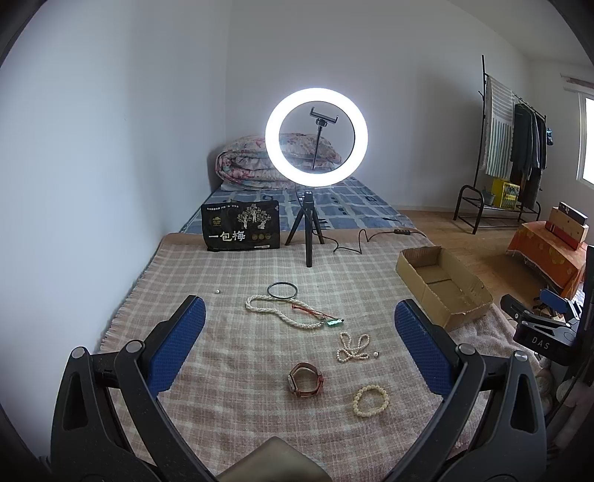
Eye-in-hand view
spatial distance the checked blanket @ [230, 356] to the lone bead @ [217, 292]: 0.184 meters
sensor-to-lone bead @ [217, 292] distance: 0.504 meters
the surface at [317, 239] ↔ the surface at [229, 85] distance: 1.469 meters
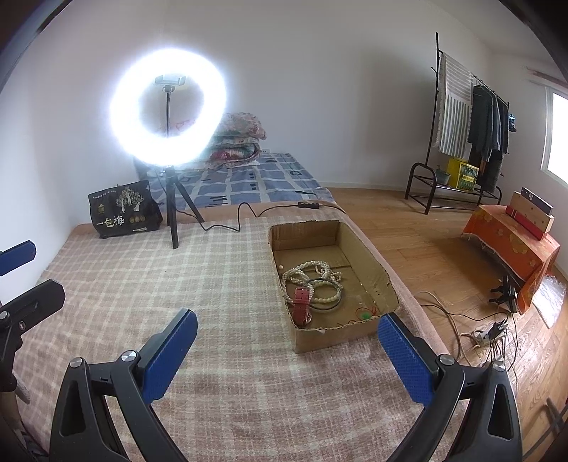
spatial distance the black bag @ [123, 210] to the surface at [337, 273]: 0.598 meters
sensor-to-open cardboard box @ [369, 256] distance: 0.382 meters
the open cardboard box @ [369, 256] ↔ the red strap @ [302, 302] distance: 0.171 meters
